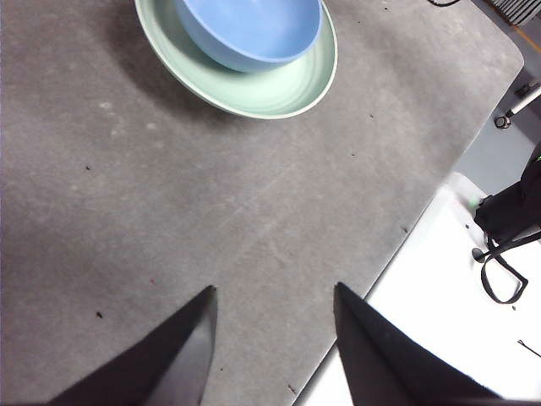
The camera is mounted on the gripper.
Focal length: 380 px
Question: Distance of the black strap near (x=499, y=271) relative to the plate near (x=278, y=84), in centimeters?
Answer: 34.3 cm

Question: How far apart, point to point, are pixel (x=325, y=90) and pixel (x=94, y=150), in centimeters?
Answer: About 23.0 cm.

Question: I want to know how far pixel (x=344, y=98) is from the camera. Use centimeters.
Answer: Depth: 49.8 cm.

Question: I'd like the distance from the camera to the black strap near (x=499, y=271). Use centimeters.
Answer: Its depth is about 46.5 cm.

